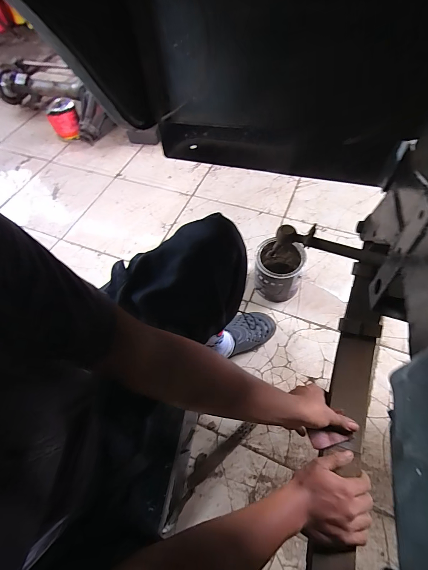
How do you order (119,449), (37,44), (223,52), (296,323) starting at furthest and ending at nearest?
1. (37,44)
2. (296,323)
3. (119,449)
4. (223,52)

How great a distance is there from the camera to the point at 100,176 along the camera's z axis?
1318 mm

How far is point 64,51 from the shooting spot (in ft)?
0.972

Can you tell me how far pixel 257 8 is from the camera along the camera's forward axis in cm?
28.7

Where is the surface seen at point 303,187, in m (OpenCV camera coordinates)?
(0.377, -0.411, 1.221)

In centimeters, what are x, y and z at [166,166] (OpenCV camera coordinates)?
(-21.4, -53.6, 130.8)

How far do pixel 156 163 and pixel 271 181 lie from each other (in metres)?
0.531

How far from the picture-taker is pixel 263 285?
2.924ft

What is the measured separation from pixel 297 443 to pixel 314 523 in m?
0.304

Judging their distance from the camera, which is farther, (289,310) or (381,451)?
(289,310)

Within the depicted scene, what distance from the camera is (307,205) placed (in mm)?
1180

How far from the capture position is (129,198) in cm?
124.1

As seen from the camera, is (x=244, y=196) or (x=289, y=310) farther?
(x=244, y=196)

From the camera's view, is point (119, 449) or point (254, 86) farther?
point (119, 449)

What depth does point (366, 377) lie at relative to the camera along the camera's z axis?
0.527m

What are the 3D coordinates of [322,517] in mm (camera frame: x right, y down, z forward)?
(163, 351, 430)

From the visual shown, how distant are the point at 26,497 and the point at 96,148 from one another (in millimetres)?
1518

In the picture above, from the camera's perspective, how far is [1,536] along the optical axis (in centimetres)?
24.6

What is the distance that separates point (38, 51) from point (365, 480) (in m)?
2.704

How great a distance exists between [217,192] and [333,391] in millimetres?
948

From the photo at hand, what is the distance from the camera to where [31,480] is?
29.1 centimetres

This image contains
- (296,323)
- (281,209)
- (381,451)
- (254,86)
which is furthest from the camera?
(281,209)
